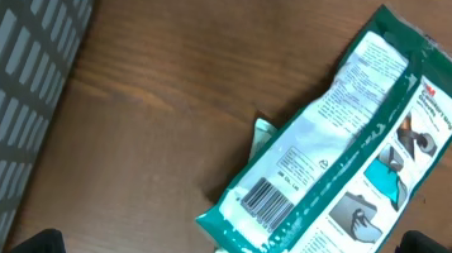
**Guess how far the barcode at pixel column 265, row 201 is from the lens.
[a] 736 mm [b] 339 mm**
b

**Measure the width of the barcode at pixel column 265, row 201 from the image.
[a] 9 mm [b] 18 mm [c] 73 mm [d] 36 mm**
d

